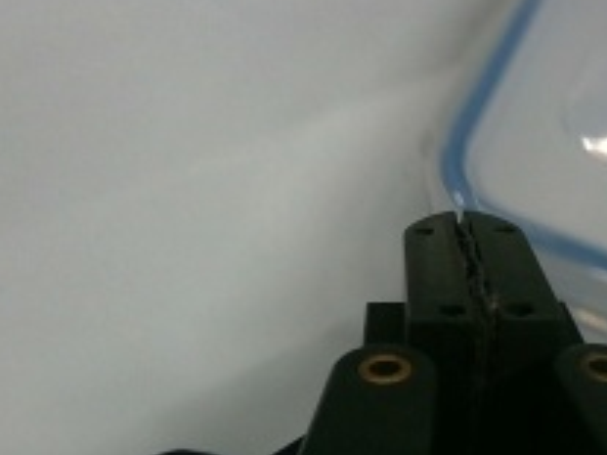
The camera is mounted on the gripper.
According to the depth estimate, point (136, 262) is 0.191 m from the camera.
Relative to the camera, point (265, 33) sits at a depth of 0.249 m.
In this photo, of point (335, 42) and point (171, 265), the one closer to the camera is point (171, 265).
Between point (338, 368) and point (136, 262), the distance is 0.128 m.
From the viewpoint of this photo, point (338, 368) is 0.075 m away.
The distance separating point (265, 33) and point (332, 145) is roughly 0.062 m.
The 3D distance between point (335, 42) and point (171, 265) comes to 0.110 m.
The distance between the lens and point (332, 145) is 0.215 m.
